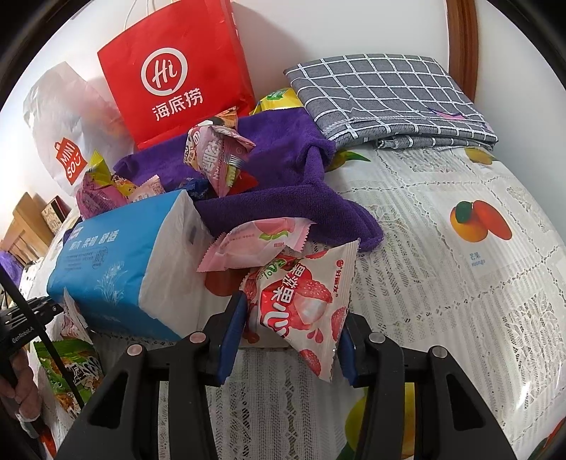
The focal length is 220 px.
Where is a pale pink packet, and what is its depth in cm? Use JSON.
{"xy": [256, 241], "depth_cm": 12.4}
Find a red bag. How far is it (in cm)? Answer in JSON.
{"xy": [175, 69], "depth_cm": 21.7}
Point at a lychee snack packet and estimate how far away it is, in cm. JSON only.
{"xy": [297, 297], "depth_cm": 9.8}
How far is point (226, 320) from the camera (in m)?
0.089
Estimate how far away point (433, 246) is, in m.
0.134
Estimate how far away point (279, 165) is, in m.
0.222
